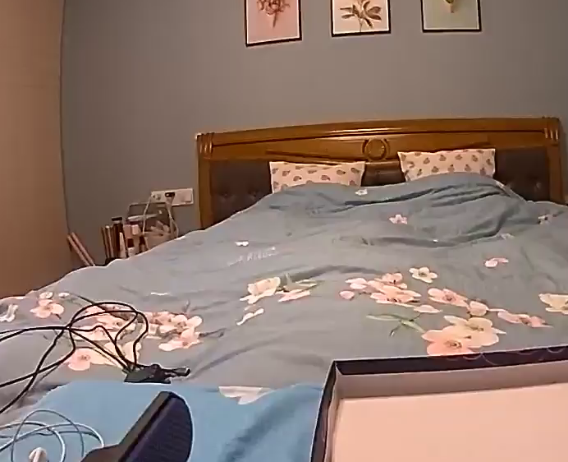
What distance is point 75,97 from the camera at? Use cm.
About 277.2 centimeters from the camera.
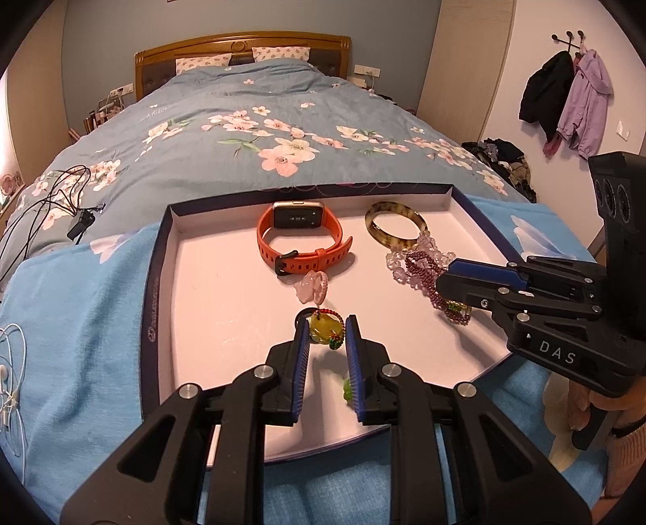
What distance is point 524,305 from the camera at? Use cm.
About 9.5 centimeters from the camera.
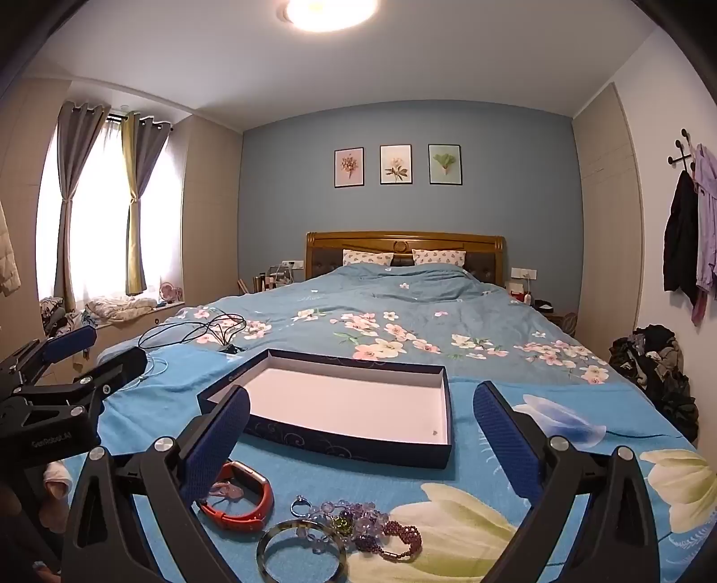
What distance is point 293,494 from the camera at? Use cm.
About 19.7 centimeters from the camera.
